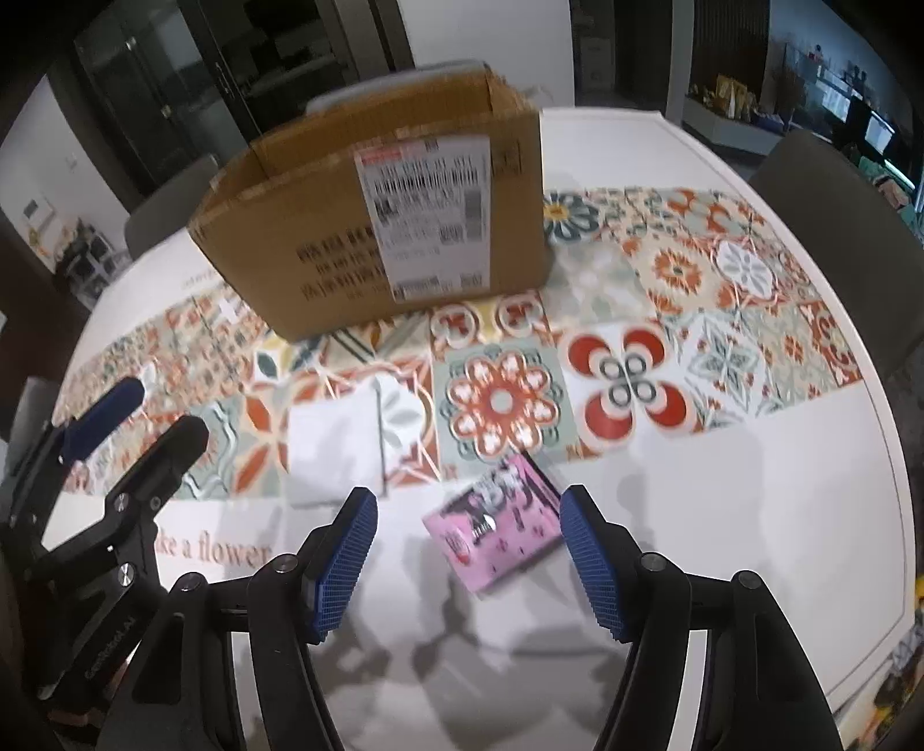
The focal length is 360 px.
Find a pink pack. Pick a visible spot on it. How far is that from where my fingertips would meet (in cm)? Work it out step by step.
Where the fingertips would meet: pixel (470, 496), depth: about 12.9 cm
Pink pack: pixel (498, 525), depth: about 17.8 cm
Ahead = object depth - fingertip depth = 17.8 - 12.9 = 4.9 cm
Right of the fingertips: about 1.5 cm
Down from the fingertips: about 3.0 cm
Straight-line distance = sqrt(ahead^2 + right^2 + down^2) = sqrt(4.9^2 + 1.5^2 + 3.0^2) = 5.9 cm
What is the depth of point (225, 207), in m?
0.156
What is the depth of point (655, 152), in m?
0.367
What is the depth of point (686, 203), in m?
0.309
